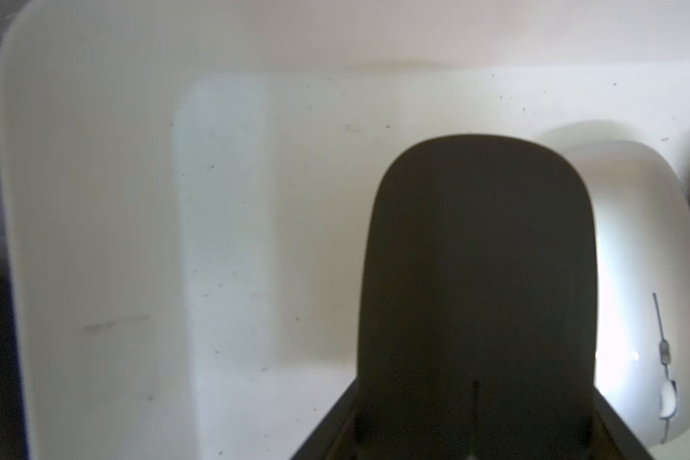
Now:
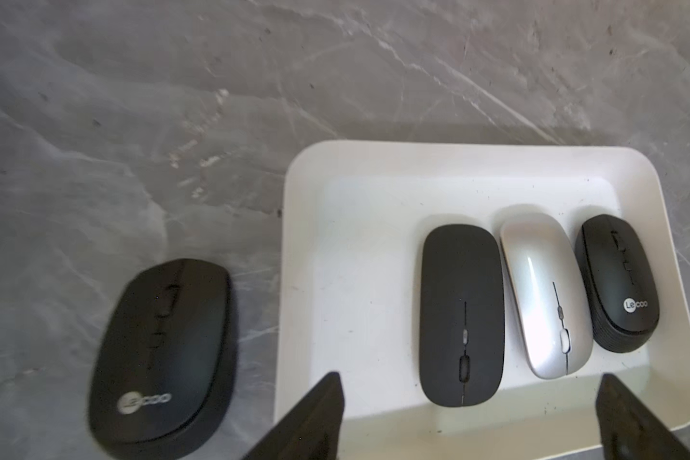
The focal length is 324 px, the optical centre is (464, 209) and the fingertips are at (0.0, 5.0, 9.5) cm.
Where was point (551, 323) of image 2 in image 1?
[645, 368]
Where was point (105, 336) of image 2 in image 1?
out of view
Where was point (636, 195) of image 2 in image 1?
out of view
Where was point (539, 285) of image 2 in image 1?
[626, 295]
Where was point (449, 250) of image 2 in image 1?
[442, 201]
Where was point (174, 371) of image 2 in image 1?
out of view
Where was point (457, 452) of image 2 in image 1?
out of view
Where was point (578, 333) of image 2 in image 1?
out of view
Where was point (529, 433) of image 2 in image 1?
out of view
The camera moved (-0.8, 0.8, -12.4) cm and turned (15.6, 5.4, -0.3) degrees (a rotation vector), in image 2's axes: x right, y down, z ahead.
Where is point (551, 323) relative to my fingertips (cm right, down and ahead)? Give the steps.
In image 1: (645, 368)
Lens distortion: small
Corrected for the turn = (645, 368) rotated by (-15.6, -5.4, 0.3) degrees = (636, 486)
Parallax in y = 486 - 323 = 163 px
Pixels from centre = 486 - 209 = 277 px
Depth = (focal length * move down - pixels from centre * move ahead) / parallax = (324 * 0.8 - 277 * (-12.4)) / 163 = (259.2 - (-3434.8)) / 163 = 3694 / 163 = 22.7 cm
Right of the camera ~ 6.1 cm
Down from the camera ~ 7.4 cm
From the fingertips = (right, down, depth) - fingertips = (6.1, 7.4, 22.7) - (0.0, 5.0, 9.5) = (6.1, 2.4, 13.2) cm
Would closing now pinch that exact spot? no
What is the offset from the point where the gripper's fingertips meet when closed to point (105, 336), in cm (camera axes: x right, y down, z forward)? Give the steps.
In image 1: out of view, so can't triangulate
Depth by eye ~ 16.9 cm
Right of the camera ~ -18.8 cm
Down from the camera ~ 6.2 cm
From the fingertips = (right, down, depth) - fingertips = (-18.8, 6.2, 16.9) - (0.0, 5.0, 9.5) = (-18.8, 1.2, 7.4) cm
Would closing now pinch that exact spot? no
